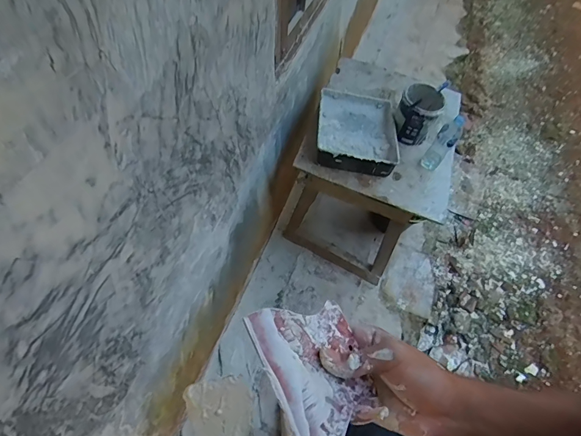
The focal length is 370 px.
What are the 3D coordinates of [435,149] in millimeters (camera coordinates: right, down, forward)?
(521, -244, 1312)

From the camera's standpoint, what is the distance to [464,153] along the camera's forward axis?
2319 mm

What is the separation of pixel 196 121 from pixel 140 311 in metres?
0.384

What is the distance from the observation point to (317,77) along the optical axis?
1.587 metres

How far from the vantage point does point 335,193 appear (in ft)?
4.275

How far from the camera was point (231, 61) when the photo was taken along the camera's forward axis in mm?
790

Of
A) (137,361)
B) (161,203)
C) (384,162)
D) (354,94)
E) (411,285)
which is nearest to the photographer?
(161,203)

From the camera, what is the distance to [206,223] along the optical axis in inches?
36.72

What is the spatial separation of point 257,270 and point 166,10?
1220 mm

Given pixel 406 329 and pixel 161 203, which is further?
pixel 406 329

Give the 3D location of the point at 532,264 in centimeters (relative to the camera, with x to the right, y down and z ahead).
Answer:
(127.1, 24.1, 189.3)

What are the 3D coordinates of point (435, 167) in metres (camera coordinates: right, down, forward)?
(0.532, -0.185, 1.341)

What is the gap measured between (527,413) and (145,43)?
61.4 cm

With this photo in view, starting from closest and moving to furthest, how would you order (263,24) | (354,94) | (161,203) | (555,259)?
1. (161,203)
2. (263,24)
3. (354,94)
4. (555,259)

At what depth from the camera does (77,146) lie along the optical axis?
0.457 m

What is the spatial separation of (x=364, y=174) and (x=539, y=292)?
4.109ft

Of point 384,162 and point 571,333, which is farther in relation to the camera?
point 571,333

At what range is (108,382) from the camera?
71.2 cm

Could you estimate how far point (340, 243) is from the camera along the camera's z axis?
170.7 centimetres

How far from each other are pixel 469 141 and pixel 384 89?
1.152m

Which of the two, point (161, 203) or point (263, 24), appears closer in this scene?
point (161, 203)

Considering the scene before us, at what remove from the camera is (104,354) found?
66.5 cm

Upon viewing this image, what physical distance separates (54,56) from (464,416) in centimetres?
51.4
